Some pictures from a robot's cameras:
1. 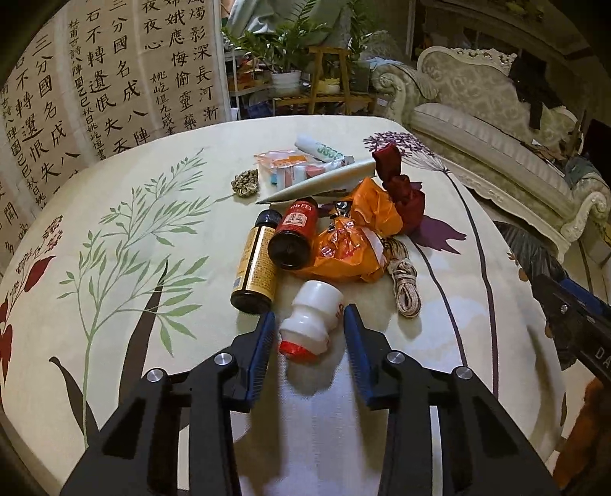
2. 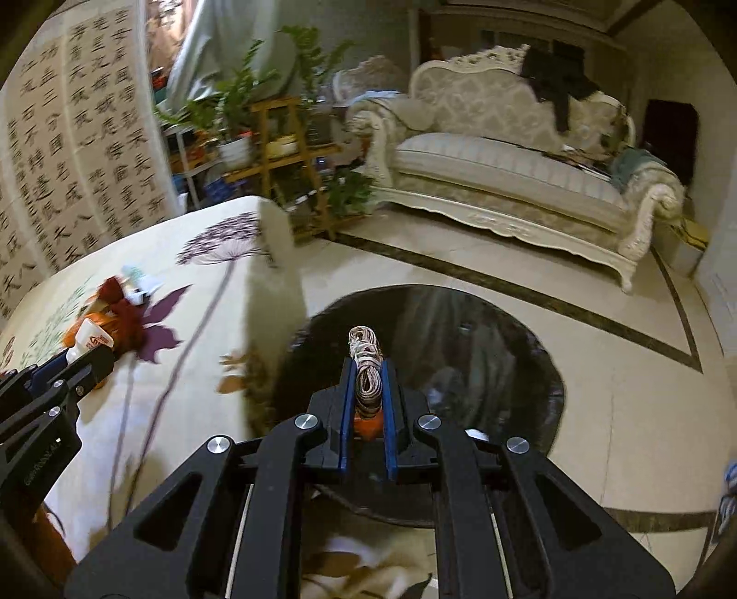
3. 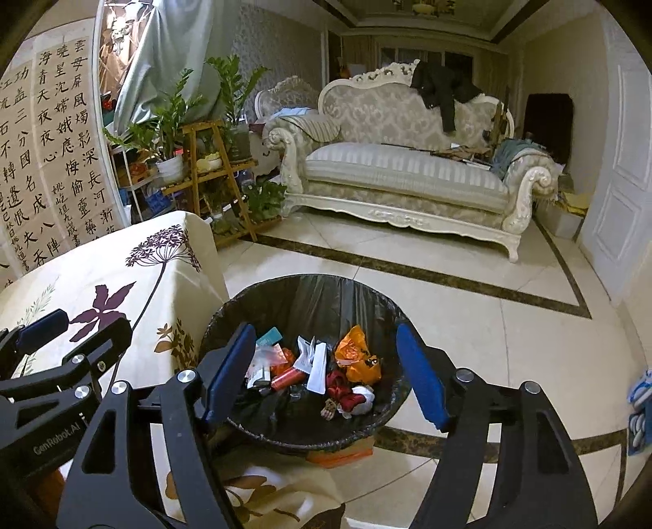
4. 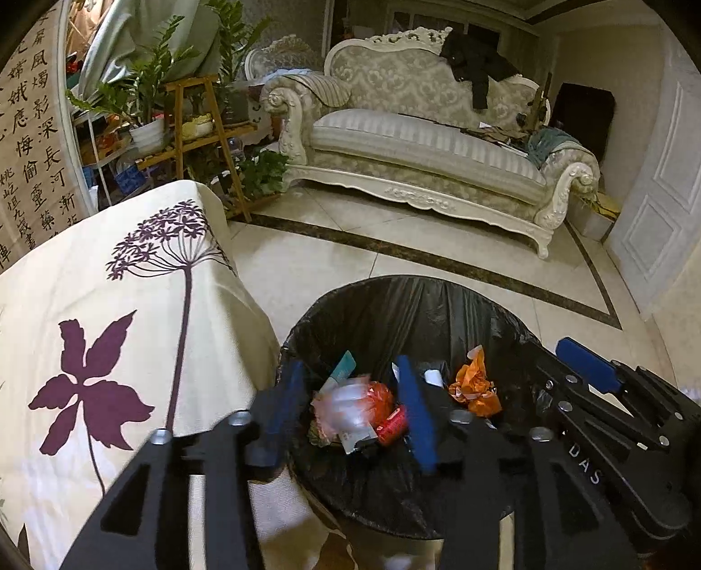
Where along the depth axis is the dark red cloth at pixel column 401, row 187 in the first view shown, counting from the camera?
The camera is 15.6 centimeters from the dark red cloth at pixel column 401, row 187 in the first view shown.

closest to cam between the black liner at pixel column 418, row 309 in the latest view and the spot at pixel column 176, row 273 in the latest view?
Pretty sure it's the spot at pixel column 176, row 273 in the latest view.

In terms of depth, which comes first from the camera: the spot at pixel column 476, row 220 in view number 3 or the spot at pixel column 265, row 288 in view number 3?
The spot at pixel column 265, row 288 in view number 3 is closest.

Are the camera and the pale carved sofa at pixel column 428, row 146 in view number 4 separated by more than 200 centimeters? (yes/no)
no

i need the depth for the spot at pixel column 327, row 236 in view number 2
About 151.9 centimeters from the camera.

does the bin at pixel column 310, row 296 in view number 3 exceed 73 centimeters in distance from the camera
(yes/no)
no

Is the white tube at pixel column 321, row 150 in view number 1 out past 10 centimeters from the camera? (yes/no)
yes

